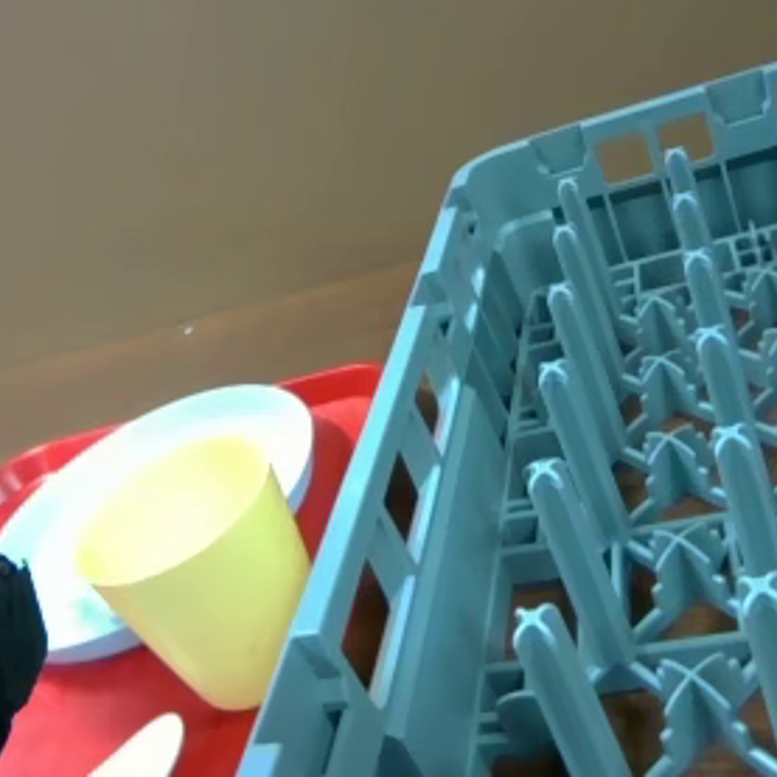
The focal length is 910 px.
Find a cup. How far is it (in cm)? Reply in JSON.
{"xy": [217, 621], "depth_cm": 30.8}
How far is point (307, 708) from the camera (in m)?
0.22
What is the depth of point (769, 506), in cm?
29.3
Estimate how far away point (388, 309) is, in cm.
61.1
